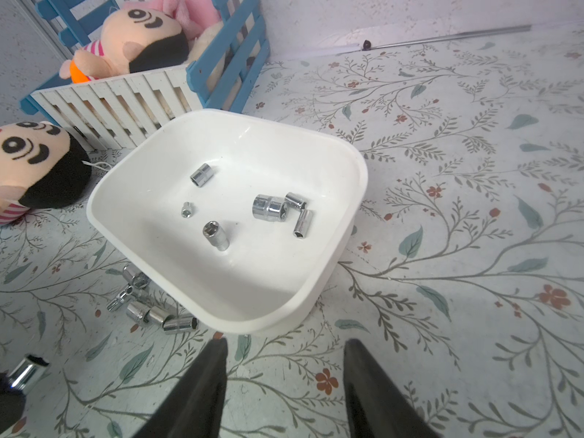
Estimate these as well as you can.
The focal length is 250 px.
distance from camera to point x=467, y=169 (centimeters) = 25
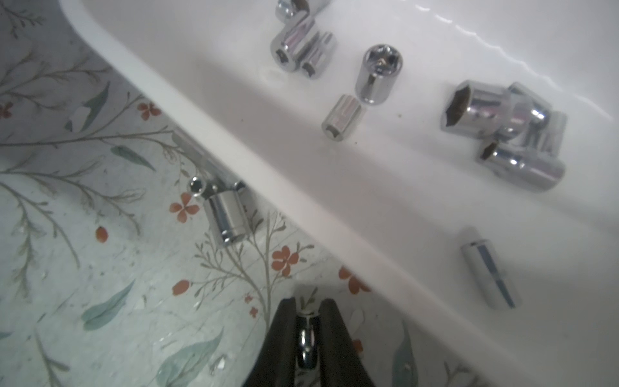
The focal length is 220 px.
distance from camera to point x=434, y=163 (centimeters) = 12
